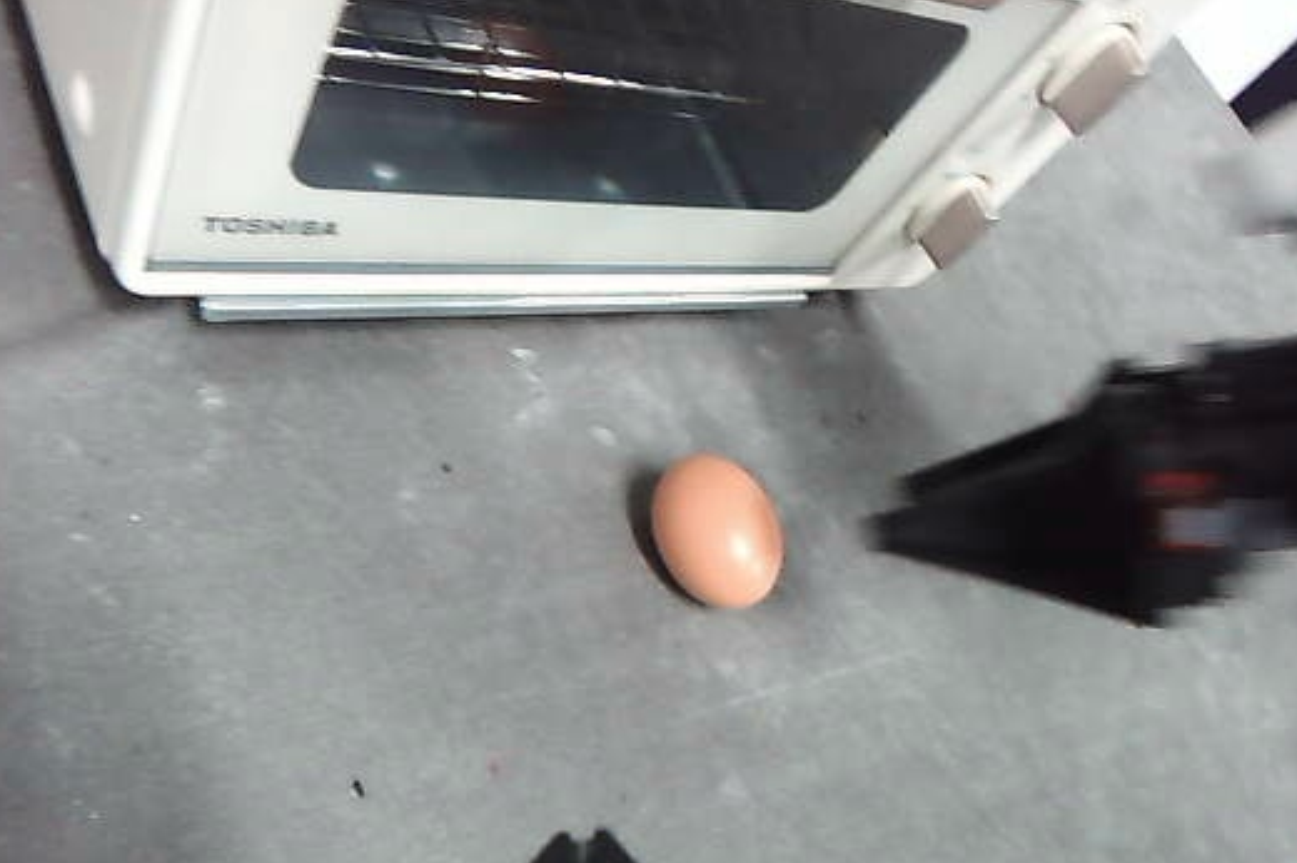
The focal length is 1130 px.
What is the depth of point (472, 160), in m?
0.348
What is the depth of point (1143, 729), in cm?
51.0
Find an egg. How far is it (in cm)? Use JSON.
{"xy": [712, 515], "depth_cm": 41.2}
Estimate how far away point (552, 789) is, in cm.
35.8
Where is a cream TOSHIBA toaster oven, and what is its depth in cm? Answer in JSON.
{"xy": [298, 153], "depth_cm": 31.7}
